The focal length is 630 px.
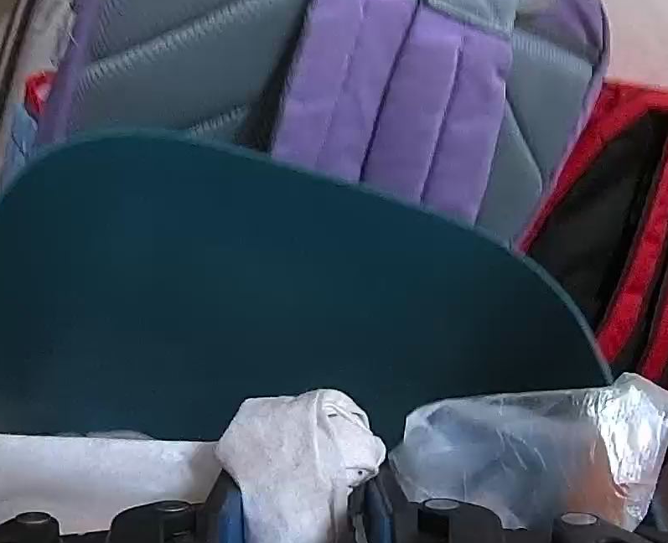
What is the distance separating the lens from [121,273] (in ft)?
0.870

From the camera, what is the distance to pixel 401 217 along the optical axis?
0.273 meters

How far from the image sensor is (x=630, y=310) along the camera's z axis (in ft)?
1.727

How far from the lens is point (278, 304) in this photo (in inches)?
11.59

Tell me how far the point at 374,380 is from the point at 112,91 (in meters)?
0.202

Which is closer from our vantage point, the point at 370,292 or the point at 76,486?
the point at 76,486

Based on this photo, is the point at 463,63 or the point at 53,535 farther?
the point at 463,63

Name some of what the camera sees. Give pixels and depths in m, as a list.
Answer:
- white paper (61, 481): 0.132 m
- crumpled tissue (304, 481): 0.124 m

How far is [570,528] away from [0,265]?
181 millimetres

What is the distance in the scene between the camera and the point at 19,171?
188 mm

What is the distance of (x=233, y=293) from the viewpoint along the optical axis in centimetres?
28.8

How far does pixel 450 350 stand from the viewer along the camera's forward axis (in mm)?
294

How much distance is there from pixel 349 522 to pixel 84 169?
0.169 meters

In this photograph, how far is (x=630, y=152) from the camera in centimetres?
48.1

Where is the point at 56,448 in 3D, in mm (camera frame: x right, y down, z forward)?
(-66, 42, 136)

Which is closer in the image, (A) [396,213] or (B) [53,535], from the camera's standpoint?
(B) [53,535]

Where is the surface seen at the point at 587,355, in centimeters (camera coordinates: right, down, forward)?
(10.0, 3.1, 23.1)
